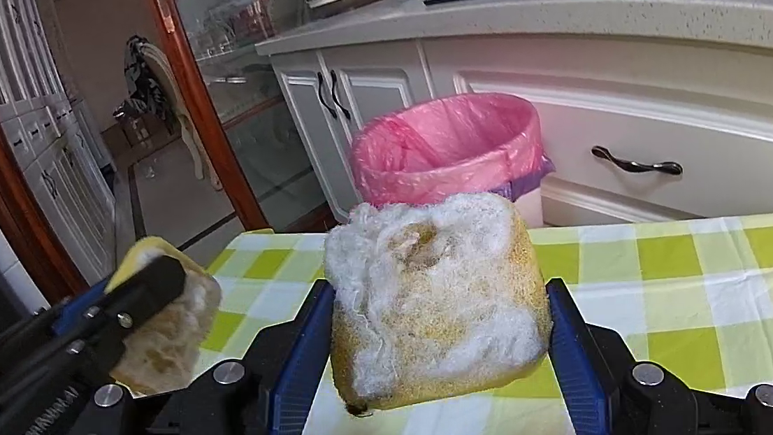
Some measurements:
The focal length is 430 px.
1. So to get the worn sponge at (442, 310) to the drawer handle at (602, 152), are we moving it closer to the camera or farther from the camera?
Farther.
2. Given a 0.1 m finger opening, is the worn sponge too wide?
Nope.
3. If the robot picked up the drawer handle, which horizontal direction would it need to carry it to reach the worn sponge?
Left.
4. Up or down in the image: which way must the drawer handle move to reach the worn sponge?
Down.
